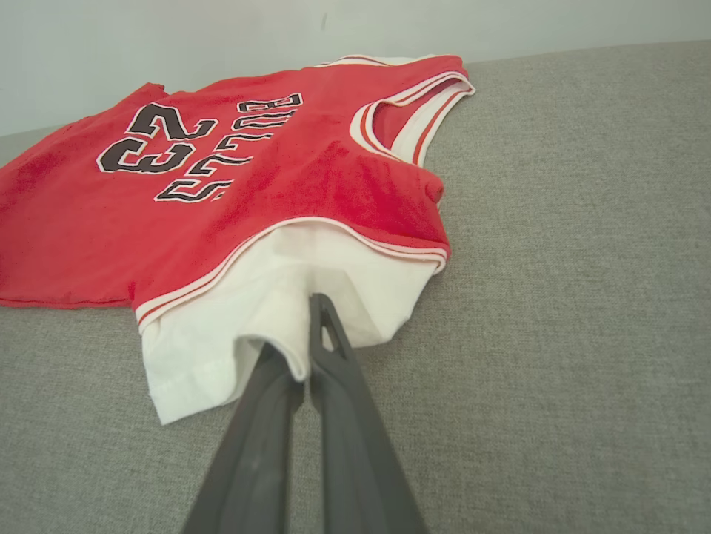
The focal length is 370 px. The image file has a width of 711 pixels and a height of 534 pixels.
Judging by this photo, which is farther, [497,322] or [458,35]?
[458,35]

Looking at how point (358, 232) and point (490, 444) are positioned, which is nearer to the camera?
point (490, 444)

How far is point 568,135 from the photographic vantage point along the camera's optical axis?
9.10 inches

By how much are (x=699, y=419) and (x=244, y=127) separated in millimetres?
299

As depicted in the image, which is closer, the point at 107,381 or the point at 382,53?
the point at 107,381

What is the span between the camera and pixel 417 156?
0.753ft

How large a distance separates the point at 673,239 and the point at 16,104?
33.34 inches

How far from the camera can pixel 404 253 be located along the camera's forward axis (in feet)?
0.54

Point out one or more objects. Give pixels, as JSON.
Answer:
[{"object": "garment", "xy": [216, 193]}]

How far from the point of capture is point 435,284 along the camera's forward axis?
0.577ft

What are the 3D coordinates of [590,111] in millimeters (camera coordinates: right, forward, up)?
(151, 246, 100)

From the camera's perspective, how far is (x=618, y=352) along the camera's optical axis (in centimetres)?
15.2

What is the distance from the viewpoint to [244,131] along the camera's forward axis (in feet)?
0.88

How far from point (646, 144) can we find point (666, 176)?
0.03m

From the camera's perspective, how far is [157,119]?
0.974ft

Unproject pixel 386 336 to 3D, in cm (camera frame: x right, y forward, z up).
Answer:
(1.2, 15.3, -2.9)

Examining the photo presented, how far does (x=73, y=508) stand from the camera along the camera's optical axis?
0.14 meters

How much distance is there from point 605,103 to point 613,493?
9.17 inches
